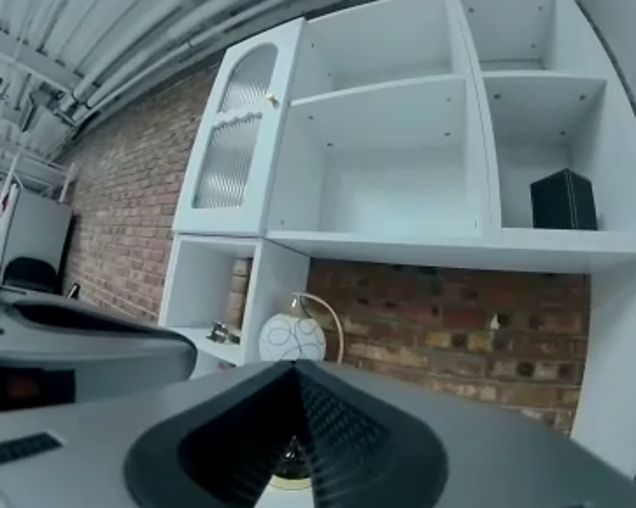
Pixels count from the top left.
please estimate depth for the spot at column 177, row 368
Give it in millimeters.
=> about 114 mm
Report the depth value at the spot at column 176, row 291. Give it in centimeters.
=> about 61.8 cm
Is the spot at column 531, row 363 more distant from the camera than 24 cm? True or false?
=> true
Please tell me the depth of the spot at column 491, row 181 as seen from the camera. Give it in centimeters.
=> about 35.9 cm
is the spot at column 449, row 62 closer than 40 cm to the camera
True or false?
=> false
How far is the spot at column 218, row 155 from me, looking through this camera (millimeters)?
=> about 611 mm
